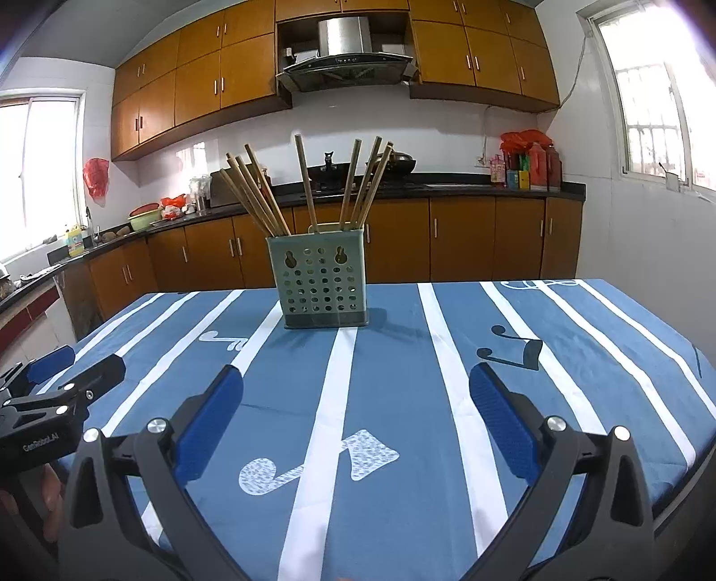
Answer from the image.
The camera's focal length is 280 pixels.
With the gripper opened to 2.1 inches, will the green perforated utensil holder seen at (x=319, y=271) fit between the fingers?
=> no
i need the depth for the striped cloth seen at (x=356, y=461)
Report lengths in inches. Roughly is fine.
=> 8 inches
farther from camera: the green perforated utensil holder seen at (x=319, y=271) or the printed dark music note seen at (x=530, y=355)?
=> the green perforated utensil holder
